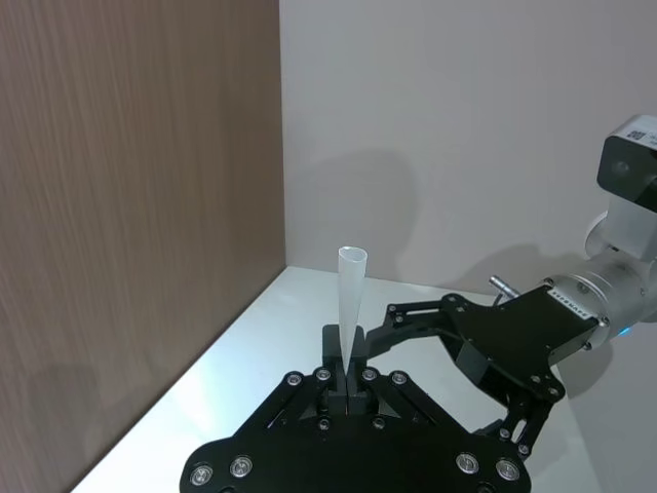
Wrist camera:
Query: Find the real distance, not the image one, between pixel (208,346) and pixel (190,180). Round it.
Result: 26 cm
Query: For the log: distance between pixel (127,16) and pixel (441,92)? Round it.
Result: 47 cm
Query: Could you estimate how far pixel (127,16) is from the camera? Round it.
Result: 38 cm
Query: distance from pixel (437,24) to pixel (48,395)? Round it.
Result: 68 cm
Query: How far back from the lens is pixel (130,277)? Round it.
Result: 44 cm
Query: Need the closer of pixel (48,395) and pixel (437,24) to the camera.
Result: Pixel (48,395)
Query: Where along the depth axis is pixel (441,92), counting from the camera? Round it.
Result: 65 cm
